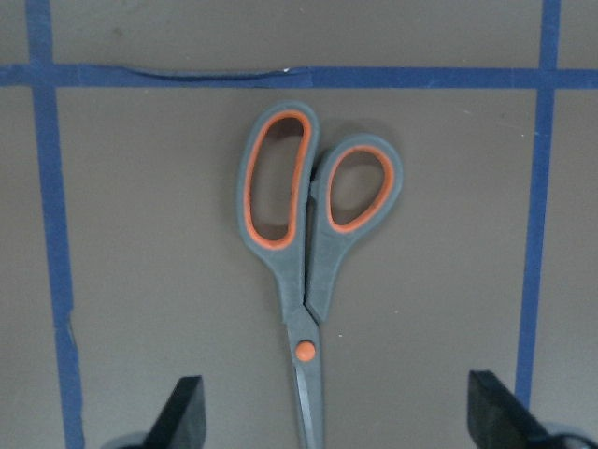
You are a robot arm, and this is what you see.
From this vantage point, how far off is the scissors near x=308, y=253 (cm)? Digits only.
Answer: 21.3
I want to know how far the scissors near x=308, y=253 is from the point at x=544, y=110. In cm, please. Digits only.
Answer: 14.1
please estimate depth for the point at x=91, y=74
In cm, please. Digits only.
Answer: 19.1
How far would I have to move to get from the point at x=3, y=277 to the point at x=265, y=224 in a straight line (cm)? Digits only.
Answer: 12.3
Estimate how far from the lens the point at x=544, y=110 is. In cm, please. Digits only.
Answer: 22.1
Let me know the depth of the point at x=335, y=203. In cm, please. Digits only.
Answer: 21.5
